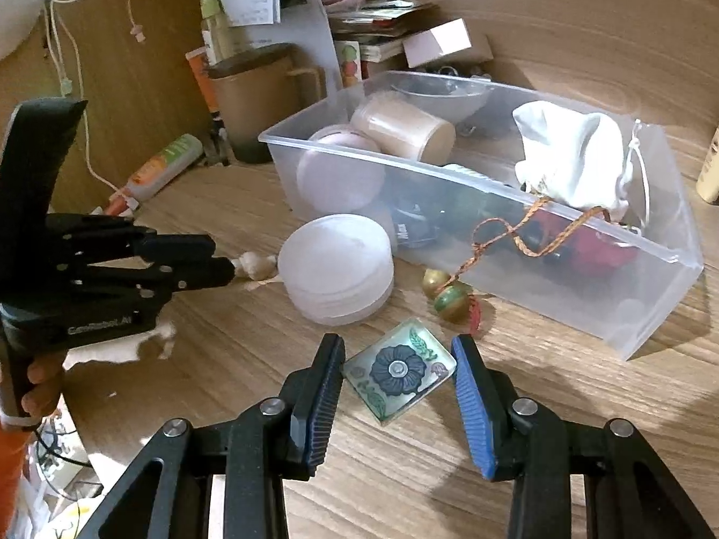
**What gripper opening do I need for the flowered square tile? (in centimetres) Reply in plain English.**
Maybe 3.4 cm.

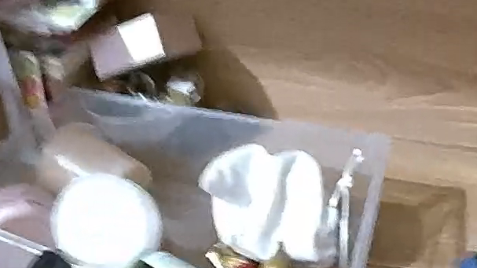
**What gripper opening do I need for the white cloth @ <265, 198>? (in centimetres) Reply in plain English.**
Maybe 7.1 cm.

